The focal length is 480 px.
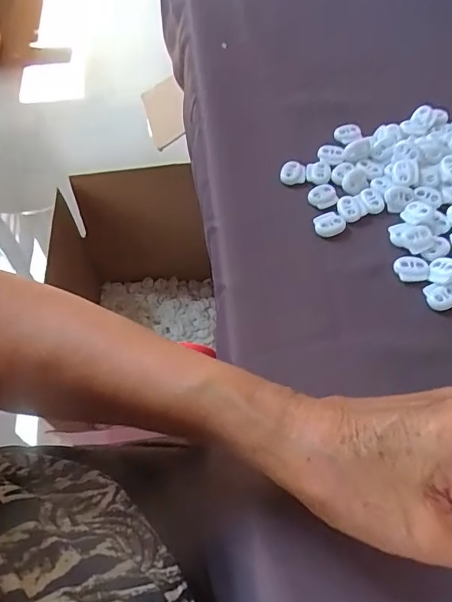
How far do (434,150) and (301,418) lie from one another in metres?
0.269

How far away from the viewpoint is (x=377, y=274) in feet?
1.071

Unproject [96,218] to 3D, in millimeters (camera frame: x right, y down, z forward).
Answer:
(-215, -138, 798)

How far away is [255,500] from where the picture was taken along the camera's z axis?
0.257 meters

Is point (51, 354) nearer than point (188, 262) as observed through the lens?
Yes

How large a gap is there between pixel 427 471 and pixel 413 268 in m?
0.174

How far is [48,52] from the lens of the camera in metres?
1.482

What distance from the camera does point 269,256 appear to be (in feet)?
1.073

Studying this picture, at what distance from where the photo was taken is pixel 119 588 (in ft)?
0.777

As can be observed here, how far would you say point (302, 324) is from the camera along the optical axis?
30.8 cm

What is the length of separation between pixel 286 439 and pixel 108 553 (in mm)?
126

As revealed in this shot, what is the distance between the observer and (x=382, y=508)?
182mm

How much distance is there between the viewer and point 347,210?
355 mm

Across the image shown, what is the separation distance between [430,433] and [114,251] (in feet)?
2.429

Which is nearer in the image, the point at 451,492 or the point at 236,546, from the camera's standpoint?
the point at 451,492

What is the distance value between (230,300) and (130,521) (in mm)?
147

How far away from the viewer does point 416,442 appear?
7.25 inches

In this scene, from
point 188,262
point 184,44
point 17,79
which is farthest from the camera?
point 17,79

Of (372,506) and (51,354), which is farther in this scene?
(51,354)

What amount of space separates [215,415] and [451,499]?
3.94 inches

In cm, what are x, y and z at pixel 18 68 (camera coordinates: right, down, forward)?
(-62.4, -69.8, 144.3)

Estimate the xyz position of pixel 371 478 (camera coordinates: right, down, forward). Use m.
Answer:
(0.056, 0.068, 0.185)

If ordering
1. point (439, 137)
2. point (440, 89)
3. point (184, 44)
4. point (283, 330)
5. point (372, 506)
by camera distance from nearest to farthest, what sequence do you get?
1. point (372, 506)
2. point (283, 330)
3. point (439, 137)
4. point (184, 44)
5. point (440, 89)
